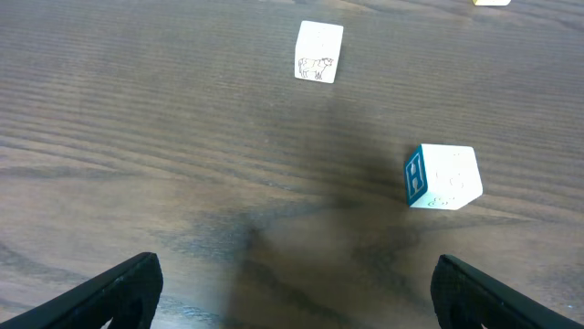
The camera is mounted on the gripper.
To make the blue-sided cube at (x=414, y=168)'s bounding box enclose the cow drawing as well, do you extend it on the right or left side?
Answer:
left
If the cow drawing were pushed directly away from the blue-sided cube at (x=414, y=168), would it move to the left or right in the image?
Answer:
left
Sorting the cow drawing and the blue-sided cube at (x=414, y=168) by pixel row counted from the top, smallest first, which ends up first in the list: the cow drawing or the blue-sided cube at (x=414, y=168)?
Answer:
the cow drawing
